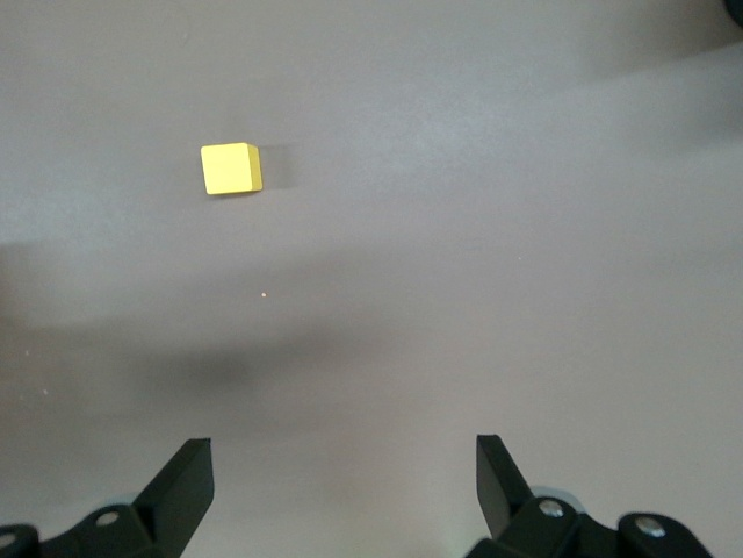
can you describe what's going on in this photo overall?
a small yellow block sits on a plain grey surface with soft shadows and a few tiny specks. two black gripper jaws poke in from the bottom corners, and a bit of something dark shows at the top right edge.

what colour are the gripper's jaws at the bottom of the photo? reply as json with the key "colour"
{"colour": "black"}

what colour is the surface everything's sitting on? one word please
grey

What is the depth value of the block at pixel 231,169?
about 47.2 centimetres

I'm curious how wide the block at pixel 231,169 is.
about 6.0 centimetres

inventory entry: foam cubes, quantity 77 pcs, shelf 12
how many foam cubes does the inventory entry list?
77 pcs

